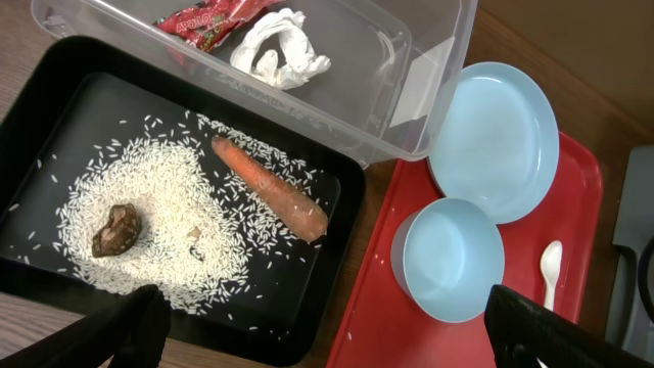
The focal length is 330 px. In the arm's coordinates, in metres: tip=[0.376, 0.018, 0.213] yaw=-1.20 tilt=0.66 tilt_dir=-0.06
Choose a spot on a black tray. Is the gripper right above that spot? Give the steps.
Black tray: at (94, 87)
Going straight down, the gripper lands at: (250, 253)
Error right in the picture ≈ -0.136 m
Error up in the picture ≈ 0.140 m
Picture right, in the arm's axes = (cos(yaw), sin(yaw)) = (cos(-1.20), sin(-1.20)) = (0.362, -0.932)
Picture up, in the arm's axes = (-sin(yaw), cos(yaw)) = (0.932, 0.362)
Move = error right × picture right + error up × picture up = -0.136 × (0.362, -0.932) + 0.140 × (0.932, 0.362) = (0.081, 0.177) m
Goal = tip + move = (0.376, 0.018) + (0.081, 0.177) = (0.457, 0.195) m
Length of the move = √(0.081² + 0.177²) = 0.195 m
Lined up (within 0.02 m)? 0.195 ≥ 0.02, so no
